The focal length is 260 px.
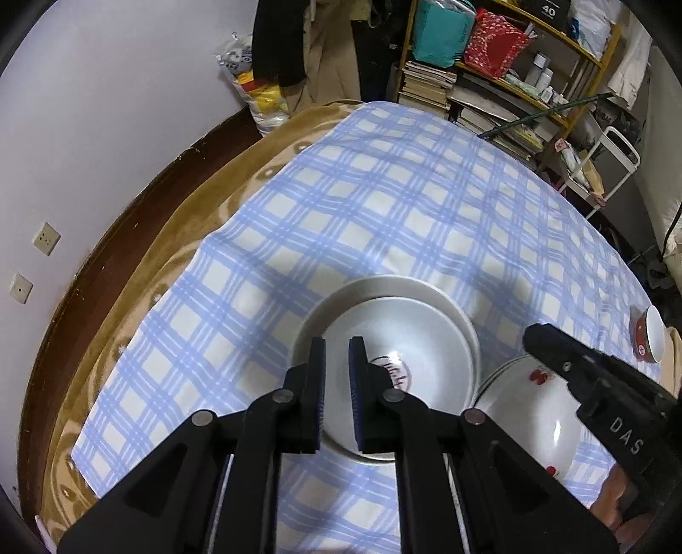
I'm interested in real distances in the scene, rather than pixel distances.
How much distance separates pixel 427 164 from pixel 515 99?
789 millimetres

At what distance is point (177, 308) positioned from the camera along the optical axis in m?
0.235

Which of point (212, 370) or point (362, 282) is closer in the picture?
point (362, 282)

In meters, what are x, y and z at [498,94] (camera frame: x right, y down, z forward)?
(0.597, -0.678, 0.661)

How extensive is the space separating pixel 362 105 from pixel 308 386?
1.629ft

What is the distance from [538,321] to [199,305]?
372 mm

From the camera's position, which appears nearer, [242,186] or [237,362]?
[237,362]

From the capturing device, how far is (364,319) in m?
0.179

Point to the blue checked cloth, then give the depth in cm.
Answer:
(384, 204), 28.9 cm

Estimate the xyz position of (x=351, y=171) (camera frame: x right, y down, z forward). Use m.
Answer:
(0.018, -0.136, 0.318)

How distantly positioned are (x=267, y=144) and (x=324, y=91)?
65.3cm

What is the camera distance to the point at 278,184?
1.022 ft

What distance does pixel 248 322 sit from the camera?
228 millimetres

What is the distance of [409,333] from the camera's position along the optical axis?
0.188 metres

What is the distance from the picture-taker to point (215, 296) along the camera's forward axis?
0.241 meters

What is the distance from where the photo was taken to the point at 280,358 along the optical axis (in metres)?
0.216

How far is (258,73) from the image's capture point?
68.2cm

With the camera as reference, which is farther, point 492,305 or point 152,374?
point 492,305
